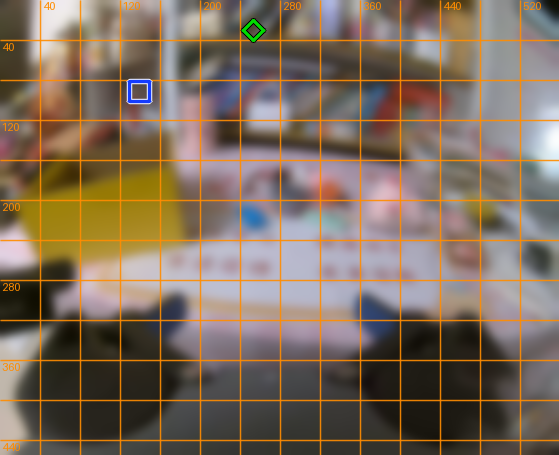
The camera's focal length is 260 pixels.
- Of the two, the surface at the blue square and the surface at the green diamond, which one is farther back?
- The surface at the blue square, by depth.
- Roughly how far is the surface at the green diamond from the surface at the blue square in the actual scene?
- Approximately 63.4 centimeters.
